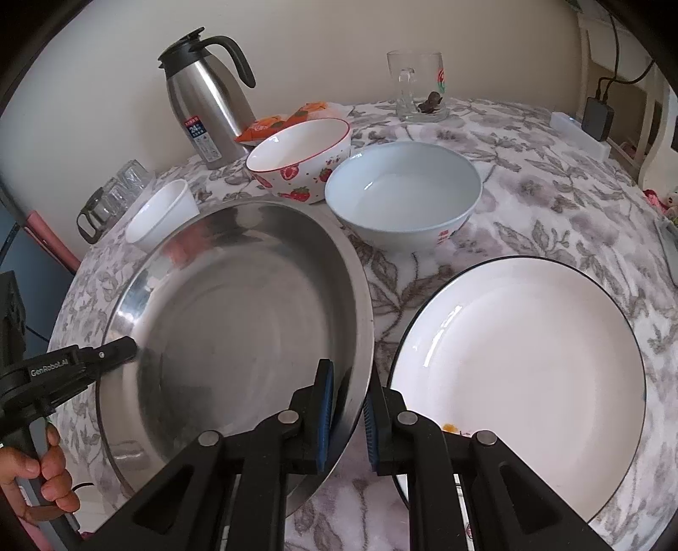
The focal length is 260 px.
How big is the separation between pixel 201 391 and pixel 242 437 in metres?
0.105

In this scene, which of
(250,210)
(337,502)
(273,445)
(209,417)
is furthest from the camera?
(250,210)

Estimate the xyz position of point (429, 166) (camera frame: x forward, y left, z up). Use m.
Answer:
(0.190, -0.072, 0.111)

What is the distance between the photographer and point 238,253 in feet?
0.628

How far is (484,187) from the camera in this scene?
213 millimetres

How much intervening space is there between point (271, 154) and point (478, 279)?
0.253 meters

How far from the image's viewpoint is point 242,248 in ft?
0.628

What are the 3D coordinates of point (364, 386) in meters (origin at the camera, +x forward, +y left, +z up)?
(0.099, -0.008, -0.035)

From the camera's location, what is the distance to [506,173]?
21.7cm

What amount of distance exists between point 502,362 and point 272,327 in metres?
0.148

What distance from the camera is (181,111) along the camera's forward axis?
0.943ft

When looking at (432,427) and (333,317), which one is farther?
(333,317)

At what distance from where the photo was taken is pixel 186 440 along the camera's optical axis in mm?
135

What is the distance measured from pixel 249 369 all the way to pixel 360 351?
0.083m

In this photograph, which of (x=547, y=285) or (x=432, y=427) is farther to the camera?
(x=547, y=285)

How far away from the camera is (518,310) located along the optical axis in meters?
0.143

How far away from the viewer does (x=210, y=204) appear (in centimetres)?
32.2

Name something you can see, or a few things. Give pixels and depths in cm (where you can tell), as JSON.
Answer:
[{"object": "clear glass mug", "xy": [419, 86]}, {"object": "steel plate", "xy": [237, 305], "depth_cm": 17.5}, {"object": "strawberry-patterned bowl", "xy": [298, 156]}, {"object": "pale blue bowl", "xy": [403, 195], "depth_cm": 19.9}, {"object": "black handle", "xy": [242, 62]}]
